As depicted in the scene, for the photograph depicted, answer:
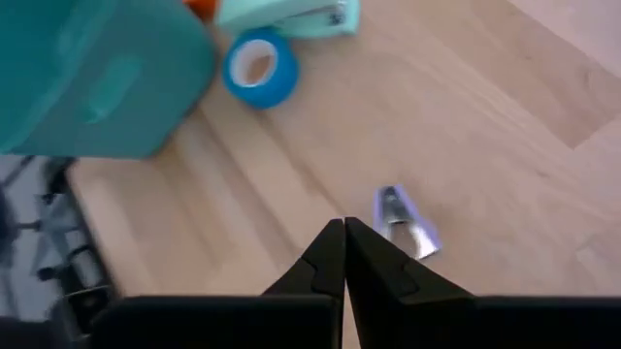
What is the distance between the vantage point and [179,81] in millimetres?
275

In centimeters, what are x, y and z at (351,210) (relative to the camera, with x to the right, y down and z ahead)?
(3.0, 2.6, 24.1)

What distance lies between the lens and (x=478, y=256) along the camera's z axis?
0.206 meters

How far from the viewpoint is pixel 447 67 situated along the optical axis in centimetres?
22.9

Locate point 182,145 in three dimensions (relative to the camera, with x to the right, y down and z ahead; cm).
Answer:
(-12.8, -3.1, 31.0)

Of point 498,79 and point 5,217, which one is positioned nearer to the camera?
point 498,79

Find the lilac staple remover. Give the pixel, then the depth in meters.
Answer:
(405,219), 0.214 meters

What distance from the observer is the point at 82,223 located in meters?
0.348

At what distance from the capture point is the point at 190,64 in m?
0.273

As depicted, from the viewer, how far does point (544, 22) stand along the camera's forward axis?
0.689ft

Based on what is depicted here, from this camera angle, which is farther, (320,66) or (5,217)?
(5,217)

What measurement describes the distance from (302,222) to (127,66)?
17.4cm

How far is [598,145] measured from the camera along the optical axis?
0.627 feet

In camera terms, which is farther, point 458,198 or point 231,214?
point 231,214

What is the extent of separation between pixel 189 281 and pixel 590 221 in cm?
30.4

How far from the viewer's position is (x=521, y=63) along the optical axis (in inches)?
8.35

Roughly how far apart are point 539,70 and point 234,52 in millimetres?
229

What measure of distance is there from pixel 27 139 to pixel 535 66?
34.0 centimetres
